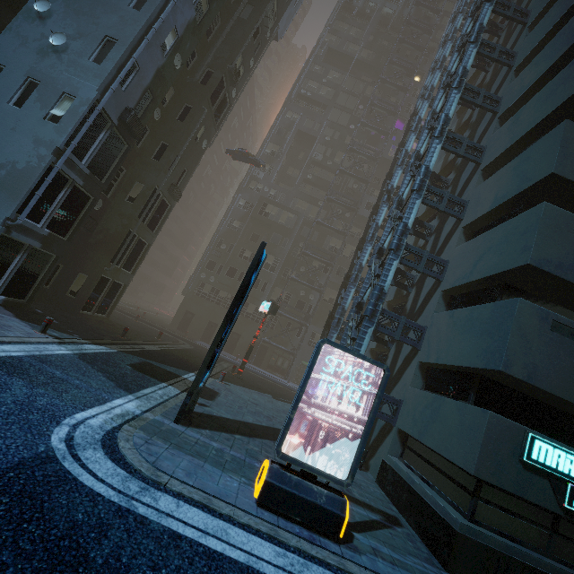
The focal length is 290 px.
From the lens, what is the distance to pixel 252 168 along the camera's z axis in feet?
136

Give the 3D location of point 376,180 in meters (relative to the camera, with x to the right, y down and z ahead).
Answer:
(12.66, -15.08, 40.72)

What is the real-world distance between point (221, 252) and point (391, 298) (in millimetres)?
23804

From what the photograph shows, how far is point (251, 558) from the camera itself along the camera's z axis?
162 inches

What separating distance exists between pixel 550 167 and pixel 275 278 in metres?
28.1

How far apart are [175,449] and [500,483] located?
288 inches

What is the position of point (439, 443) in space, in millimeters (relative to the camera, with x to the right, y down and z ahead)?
(4231, 4356, 7988)

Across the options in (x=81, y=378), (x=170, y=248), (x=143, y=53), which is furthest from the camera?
(x=170, y=248)

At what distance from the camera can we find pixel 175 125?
691 inches

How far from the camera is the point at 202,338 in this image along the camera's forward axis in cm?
3353

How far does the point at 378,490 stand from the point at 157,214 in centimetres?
1855

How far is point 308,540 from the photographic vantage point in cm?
504

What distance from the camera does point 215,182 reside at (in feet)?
208

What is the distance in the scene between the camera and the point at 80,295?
1522 centimetres

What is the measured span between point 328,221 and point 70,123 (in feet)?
98.4

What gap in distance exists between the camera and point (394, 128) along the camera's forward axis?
40.2 meters

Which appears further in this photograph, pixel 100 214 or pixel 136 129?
pixel 100 214

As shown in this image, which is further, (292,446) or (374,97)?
(374,97)

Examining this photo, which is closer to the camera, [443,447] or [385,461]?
[443,447]

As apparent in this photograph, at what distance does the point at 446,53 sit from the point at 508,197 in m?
19.4

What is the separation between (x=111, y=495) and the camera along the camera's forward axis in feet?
13.5

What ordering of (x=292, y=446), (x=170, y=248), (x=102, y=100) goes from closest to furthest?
1. (x=292, y=446)
2. (x=102, y=100)
3. (x=170, y=248)

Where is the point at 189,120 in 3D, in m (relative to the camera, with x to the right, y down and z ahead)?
(-5.99, -10.24, 17.67)
